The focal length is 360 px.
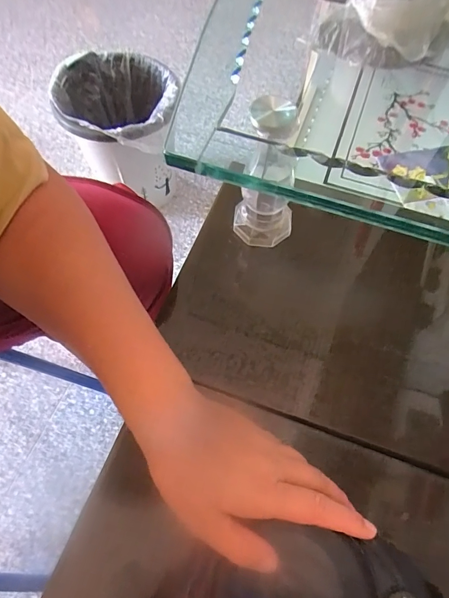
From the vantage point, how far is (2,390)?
77.2 cm

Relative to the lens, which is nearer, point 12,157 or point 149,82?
point 12,157

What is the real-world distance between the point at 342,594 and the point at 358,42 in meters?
0.893

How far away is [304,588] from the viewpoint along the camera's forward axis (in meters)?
0.239

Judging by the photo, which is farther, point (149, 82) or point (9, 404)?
point (149, 82)

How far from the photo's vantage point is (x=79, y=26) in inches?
54.32

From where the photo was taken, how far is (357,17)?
2.386 feet

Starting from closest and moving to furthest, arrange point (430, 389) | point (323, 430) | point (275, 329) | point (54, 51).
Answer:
1. point (323, 430)
2. point (275, 329)
3. point (430, 389)
4. point (54, 51)

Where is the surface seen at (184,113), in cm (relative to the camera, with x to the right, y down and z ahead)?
(-12.2, -56.9, 116.9)

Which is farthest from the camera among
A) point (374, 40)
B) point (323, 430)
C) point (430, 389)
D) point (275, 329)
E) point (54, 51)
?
point (54, 51)

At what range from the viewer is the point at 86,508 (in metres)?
0.472

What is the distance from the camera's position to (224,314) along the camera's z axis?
440mm

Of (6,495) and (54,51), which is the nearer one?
(6,495)

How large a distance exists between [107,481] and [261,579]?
12.09 inches

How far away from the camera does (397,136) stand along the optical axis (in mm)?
692

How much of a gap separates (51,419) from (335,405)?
61.6cm

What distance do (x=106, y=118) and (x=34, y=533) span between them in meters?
0.891

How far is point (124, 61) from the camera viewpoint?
854 mm

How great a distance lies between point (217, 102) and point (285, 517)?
122.5cm

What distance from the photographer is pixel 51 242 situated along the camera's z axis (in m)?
0.269

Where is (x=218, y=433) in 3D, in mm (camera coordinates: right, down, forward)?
(-4, 95, 247)

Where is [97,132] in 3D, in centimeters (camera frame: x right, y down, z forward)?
(-24.9, -32.4, 74.2)

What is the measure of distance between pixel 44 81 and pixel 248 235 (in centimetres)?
122.3
